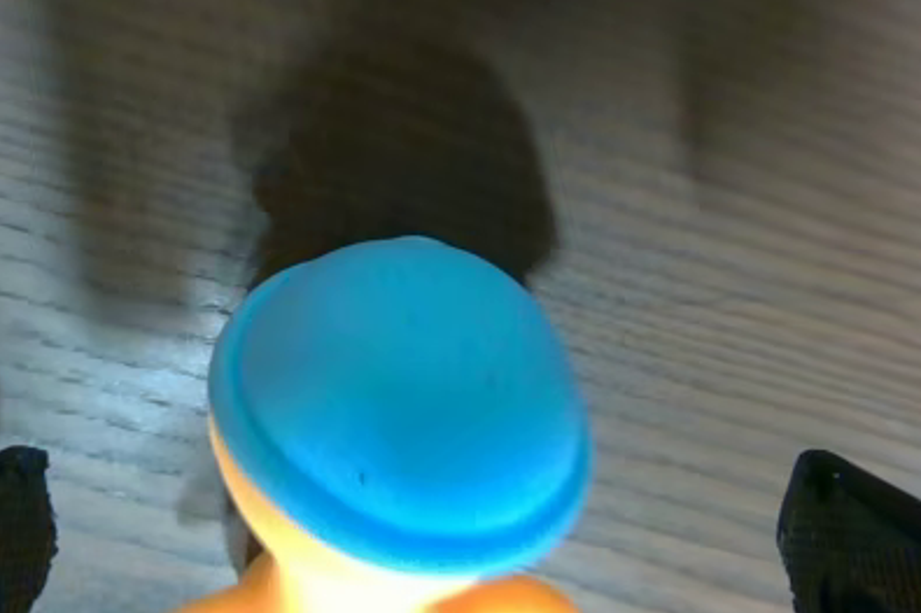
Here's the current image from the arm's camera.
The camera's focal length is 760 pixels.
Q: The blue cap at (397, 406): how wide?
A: 0.045 meters
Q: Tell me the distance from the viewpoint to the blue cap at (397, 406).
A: 0.092 meters
